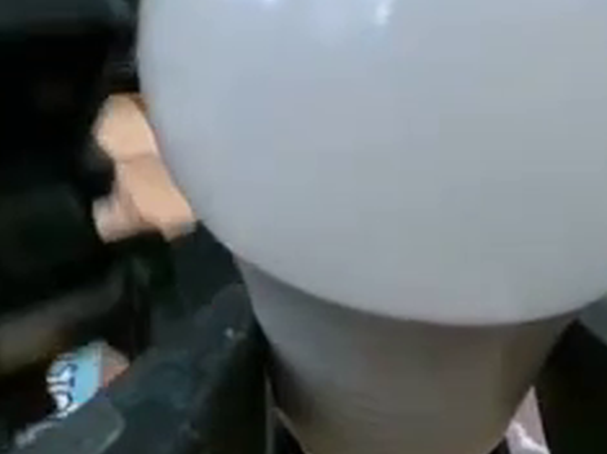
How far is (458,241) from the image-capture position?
2.52 inches

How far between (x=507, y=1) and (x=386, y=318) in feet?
0.087

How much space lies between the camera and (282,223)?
68mm

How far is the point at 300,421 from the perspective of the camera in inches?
3.73

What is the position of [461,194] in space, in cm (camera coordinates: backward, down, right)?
(-6.3, -0.2, 1.2)

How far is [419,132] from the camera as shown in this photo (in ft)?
0.202

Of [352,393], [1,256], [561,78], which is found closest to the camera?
[561,78]

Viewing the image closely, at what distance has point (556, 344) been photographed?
0.305ft

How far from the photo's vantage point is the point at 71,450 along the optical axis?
65 mm

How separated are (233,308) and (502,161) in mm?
43

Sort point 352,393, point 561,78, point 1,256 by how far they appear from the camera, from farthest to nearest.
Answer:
1. point 1,256
2. point 352,393
3. point 561,78

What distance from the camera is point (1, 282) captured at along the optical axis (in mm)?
179

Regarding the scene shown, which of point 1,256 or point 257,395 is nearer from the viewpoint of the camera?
point 257,395

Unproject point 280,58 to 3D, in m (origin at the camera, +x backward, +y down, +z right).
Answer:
(-0.063, -0.013, -0.002)

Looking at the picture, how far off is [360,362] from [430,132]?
0.088ft

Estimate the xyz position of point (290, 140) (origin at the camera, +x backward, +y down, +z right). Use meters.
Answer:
(-0.065, -0.007, -0.001)

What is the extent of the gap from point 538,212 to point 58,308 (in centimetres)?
14.2

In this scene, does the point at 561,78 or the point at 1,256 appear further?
the point at 1,256

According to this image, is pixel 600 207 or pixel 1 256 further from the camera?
pixel 1 256

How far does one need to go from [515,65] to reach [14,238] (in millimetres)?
146

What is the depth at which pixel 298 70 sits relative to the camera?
6.3cm

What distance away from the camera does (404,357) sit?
77mm
